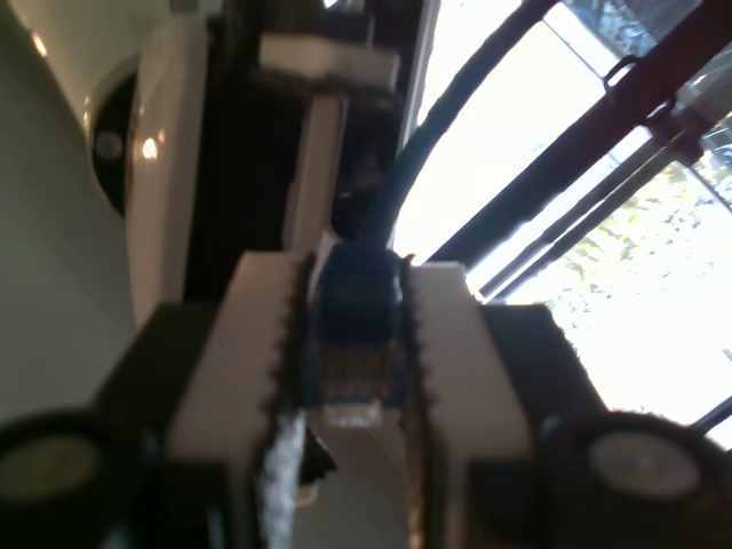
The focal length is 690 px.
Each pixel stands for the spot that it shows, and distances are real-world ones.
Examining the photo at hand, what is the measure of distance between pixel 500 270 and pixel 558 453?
9.879 feet

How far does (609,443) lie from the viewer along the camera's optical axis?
69 millimetres

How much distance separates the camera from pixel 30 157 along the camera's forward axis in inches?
92.18

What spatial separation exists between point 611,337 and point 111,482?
3.241 meters

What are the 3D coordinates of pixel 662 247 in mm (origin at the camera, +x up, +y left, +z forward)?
(131, -1249, 2926)

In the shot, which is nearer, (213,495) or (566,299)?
(213,495)

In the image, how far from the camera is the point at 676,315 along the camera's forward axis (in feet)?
9.787

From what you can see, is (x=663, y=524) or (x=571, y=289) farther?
(x=571, y=289)

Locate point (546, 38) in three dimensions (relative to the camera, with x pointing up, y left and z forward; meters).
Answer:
(1.000, -0.760, 2.917)

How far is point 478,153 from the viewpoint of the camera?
301.4 cm

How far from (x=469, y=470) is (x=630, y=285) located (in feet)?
10.307

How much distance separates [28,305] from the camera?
221.7 centimetres

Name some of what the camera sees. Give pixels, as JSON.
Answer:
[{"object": "cable", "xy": [429, 140]}]

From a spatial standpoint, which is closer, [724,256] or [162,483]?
[162,483]

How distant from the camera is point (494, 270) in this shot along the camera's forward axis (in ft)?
9.950

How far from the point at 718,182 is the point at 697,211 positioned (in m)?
0.137

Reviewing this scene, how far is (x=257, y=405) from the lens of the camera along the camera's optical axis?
0.080 meters

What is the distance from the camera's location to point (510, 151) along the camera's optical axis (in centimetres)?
299.6
